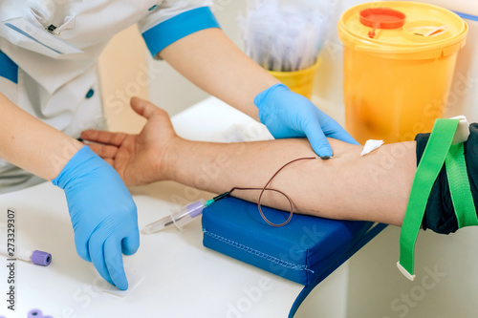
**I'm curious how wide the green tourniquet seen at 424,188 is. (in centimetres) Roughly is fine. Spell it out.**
Two centimetres.

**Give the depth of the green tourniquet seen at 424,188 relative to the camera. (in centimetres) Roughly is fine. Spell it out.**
One hundred three centimetres.

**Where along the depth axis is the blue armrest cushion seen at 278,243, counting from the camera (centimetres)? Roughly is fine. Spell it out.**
One hundred three centimetres.

